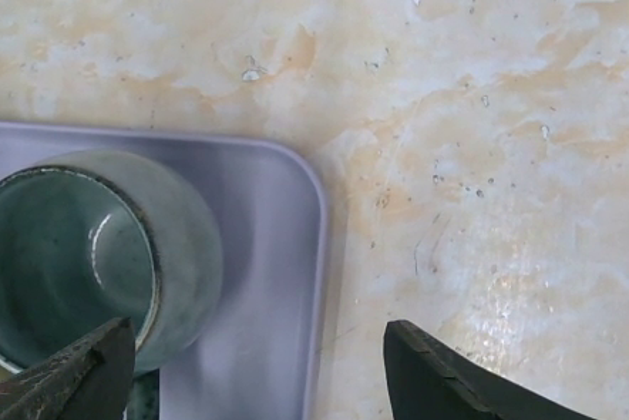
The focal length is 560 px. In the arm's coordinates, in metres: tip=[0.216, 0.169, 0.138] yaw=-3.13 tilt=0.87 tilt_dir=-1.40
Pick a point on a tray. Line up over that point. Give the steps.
Tray: pixel (261, 197)
Going straight down, the gripper lands at: (307, 295)
Gap right in the picture ≈ -0.022 m
Gap up in the picture ≈ 0.047 m
Picture right, in the arm's axes = (cos(yaw), sin(yaw)) = (cos(-3.13), sin(-3.13)) = (-1.000, -0.012)
Picture up, in the arm's axes = (-sin(yaw), cos(yaw)) = (0.012, -1.000)
Move = gap right × picture right + gap up × picture up = -0.022 × (-1.000, -0.012) + 0.047 × (0.012, -1.000) = (0.023, -0.047) m
New position = tip + move = (0.216, 0.169) + (0.023, -0.047) = (0.239, 0.122) m
Length of the move = √(0.023² + (-0.047)²) = 0.052 m
Lined up before moving (within 0.02 m)? 0.052 ≥ 0.02, so no
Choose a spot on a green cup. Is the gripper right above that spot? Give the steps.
Green cup: pixel (81, 261)
Going straight down, the gripper lands at: (307, 295)
Gap right in the picture ≈ -0.110 m
Gap up in the picture ≈ 0.015 m
Picture right, in the arm's axes = (cos(yaw), sin(yaw)) = (cos(-3.13), sin(-3.13)) = (-1.000, -0.012)
Picture up, in the arm's axes = (-sin(yaw), cos(yaw)) = (0.012, -1.000)
Move = gap right × picture right + gap up × picture up = -0.110 × (-1.000, -0.012) + 0.015 × (0.012, -1.000) = (0.110, -0.014) m
New position = tip + move = (0.216, 0.169) + (0.110, -0.014) = (0.326, 0.155) m
Length of the move = √(0.110² + (-0.014)²) = 0.111 m
Lined up (within 0.02 m)? 0.111 ≥ 0.02, so no
